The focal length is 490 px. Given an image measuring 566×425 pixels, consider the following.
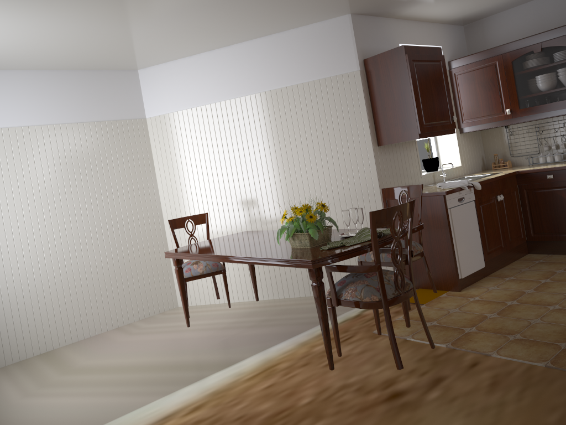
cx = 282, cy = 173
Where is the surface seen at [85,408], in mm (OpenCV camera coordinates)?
(-1174, 1396, 2902)

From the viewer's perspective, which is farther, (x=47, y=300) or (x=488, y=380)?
(x=47, y=300)

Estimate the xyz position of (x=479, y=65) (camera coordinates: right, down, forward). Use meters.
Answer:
(1.98, -1.09, 4.92)

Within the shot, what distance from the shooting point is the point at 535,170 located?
4.48 meters

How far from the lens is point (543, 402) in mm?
2156

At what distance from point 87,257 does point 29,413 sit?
168 centimetres

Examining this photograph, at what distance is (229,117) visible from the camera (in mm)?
4687

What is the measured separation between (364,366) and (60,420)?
5.82ft

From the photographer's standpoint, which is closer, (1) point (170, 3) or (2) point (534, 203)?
(1) point (170, 3)

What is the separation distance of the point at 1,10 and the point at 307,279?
3184 millimetres

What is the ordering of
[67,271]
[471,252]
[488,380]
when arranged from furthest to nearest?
[67,271], [471,252], [488,380]

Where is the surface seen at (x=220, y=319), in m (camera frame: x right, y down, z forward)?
(-0.55, 1.28, 4.30)

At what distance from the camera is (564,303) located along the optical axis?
3.26 meters

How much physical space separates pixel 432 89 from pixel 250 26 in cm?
164

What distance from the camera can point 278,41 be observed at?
14.8 feet

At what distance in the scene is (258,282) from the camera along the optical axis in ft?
15.4

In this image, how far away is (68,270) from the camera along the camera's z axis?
4.37 m

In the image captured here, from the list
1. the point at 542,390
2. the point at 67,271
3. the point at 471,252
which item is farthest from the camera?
the point at 67,271

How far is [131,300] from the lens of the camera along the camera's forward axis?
470 cm

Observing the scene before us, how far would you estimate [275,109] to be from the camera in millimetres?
4543

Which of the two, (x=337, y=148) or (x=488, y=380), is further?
(x=337, y=148)

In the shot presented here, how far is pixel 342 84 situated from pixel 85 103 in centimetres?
242

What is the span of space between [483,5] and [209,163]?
10.1 feet
